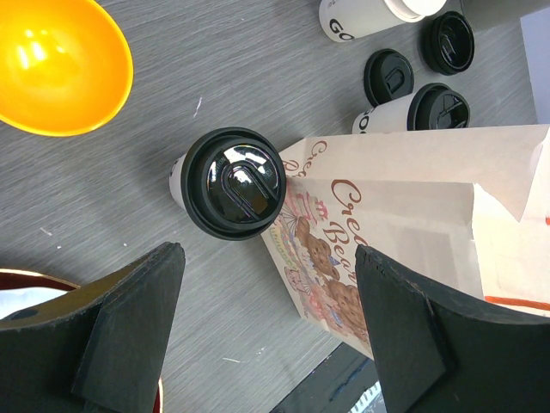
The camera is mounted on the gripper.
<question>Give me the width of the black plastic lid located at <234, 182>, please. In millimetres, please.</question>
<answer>84</answer>
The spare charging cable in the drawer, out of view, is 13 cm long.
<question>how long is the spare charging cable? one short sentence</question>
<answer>The spare charging cable is 13 cm long.</answer>
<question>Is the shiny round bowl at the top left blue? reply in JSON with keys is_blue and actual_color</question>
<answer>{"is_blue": false, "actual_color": "yellow-orange"}</answer>
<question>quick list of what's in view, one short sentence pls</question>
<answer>I can see a bowl, cups, some loose lids, a printed paper bag and the two gripper fingers on a wood-grain surface.</answer>
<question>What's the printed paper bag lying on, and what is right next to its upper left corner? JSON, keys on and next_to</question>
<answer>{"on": "grey wood-grain surface", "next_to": "cup with a black lid"}</answer>
